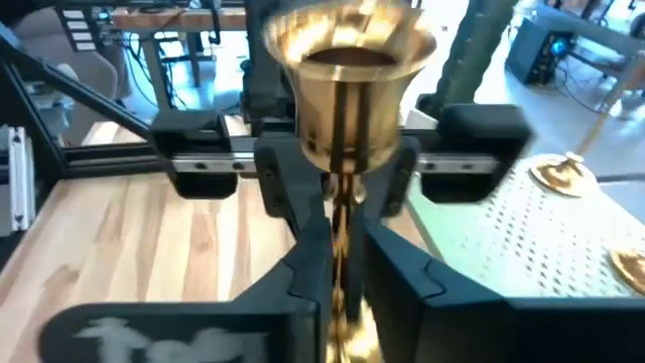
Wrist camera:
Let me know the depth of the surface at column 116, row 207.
about 52.4 centimeters
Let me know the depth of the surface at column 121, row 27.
about 139.7 centimeters
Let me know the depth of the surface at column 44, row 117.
about 50.8 centimeters
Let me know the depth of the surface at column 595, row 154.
about 222.2 centimeters
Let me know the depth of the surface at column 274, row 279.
about 6.5 centimeters
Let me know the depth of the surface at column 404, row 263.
about 7.3 centimeters
